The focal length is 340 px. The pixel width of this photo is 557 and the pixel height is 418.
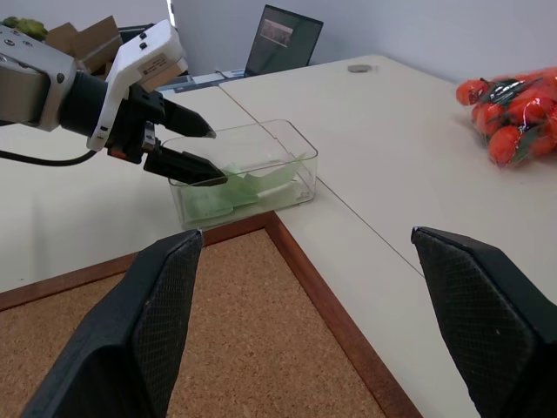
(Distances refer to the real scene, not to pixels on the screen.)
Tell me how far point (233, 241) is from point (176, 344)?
0.226 meters

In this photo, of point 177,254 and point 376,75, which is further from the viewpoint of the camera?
point 376,75

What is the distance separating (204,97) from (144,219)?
1.152 ft

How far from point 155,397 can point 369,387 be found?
171mm

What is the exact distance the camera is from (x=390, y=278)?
280mm

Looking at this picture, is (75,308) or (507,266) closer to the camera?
(507,266)

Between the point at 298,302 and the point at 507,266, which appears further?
the point at 298,302

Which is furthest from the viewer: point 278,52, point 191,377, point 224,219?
point 278,52

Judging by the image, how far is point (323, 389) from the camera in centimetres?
20.1

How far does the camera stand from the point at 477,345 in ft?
0.234

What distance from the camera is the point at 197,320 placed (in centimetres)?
24.0

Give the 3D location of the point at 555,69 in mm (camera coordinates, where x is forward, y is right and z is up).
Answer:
(382, 317, 158)

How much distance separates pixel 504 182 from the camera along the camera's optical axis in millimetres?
381

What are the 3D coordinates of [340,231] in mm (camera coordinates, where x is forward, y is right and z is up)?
(328, 64, -21)

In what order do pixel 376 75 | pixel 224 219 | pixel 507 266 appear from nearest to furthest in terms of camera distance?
pixel 507 266, pixel 224 219, pixel 376 75

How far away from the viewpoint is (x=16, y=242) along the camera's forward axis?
323mm

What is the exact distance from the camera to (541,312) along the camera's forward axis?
0.197 ft

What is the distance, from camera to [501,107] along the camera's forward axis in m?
0.396

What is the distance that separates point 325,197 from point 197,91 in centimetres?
40.4

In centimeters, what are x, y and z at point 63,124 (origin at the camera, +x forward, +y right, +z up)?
(26.1, -16.1, 6.6)

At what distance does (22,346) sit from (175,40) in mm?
235

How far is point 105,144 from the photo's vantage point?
10.55 inches

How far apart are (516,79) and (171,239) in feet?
1.551
